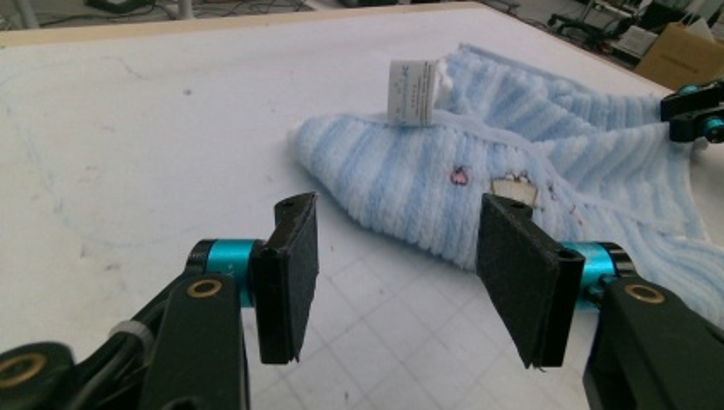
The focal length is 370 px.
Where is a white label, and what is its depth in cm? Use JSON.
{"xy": [410, 72], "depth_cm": 20.3}
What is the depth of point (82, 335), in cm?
13.0
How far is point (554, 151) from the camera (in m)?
0.26
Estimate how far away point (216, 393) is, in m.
0.05
